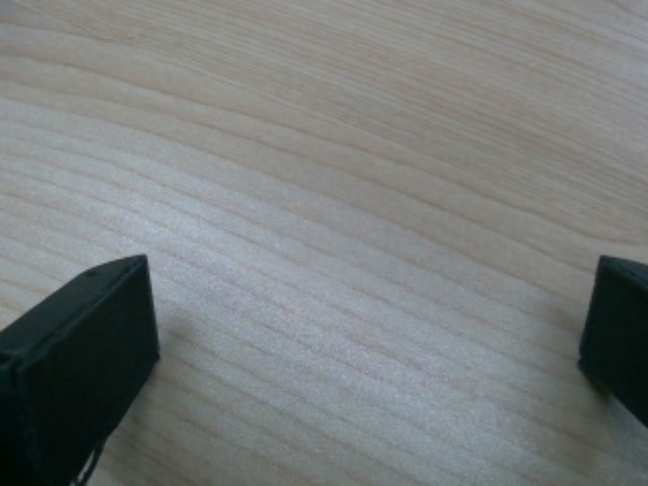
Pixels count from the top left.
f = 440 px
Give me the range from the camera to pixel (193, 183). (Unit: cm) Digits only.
12
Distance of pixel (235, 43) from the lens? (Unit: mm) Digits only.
140
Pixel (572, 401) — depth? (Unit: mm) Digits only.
91
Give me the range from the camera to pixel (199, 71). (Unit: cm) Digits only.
14
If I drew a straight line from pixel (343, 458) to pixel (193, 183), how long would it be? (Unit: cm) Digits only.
8
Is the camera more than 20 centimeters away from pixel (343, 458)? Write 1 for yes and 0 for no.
0
